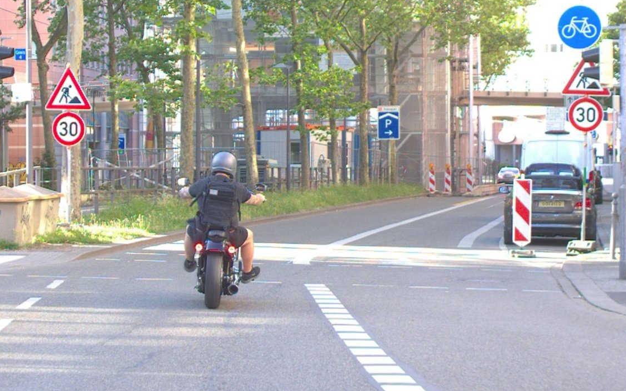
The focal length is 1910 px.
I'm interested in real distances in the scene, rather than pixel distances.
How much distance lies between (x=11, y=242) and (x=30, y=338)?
14.2m

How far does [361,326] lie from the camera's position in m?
17.4

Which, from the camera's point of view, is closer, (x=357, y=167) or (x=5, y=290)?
(x=5, y=290)

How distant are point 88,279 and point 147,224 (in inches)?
510

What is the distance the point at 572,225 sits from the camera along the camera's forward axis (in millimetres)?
35867

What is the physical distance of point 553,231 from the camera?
1436 inches

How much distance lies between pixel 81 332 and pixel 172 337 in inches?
34.8

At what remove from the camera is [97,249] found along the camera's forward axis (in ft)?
95.5

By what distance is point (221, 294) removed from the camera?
18.5 metres

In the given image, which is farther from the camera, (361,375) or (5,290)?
(5,290)

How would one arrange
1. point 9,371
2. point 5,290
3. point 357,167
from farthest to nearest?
1. point 357,167
2. point 5,290
3. point 9,371

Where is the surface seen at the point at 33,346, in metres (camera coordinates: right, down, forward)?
(-2.23, 1.20, 15.23)

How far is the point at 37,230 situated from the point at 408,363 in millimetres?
16242

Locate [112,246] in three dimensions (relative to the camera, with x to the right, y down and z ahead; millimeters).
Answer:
(-3106, 797, 29593)

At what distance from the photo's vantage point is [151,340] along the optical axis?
15.8 metres

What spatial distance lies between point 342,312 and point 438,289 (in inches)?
163

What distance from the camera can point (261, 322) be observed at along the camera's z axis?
17691 millimetres

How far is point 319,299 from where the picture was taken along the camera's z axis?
20888 mm

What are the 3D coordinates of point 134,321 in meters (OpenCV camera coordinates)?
(-1.65, 1.15, 17.56)

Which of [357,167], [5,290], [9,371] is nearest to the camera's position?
[9,371]

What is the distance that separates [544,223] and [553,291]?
27.9 ft

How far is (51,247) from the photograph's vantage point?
29557 millimetres

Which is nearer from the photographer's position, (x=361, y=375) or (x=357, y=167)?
(x=361, y=375)
